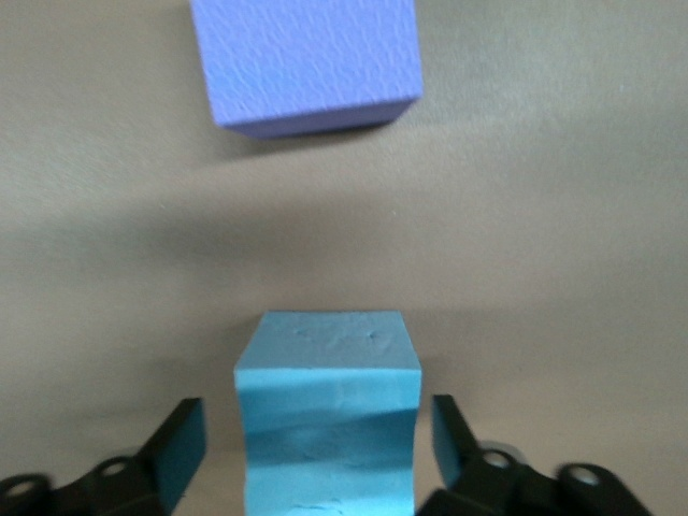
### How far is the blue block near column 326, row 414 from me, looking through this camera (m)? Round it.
Approx. 0.13 m

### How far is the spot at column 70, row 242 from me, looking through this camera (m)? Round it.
Approx. 0.18 m

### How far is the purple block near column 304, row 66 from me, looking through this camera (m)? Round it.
Approx. 0.11 m

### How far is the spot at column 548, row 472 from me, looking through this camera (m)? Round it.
Approx. 0.21 m

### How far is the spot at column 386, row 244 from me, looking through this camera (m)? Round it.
Approx. 0.18 m

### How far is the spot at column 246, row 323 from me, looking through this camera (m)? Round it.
Approx. 0.19 m

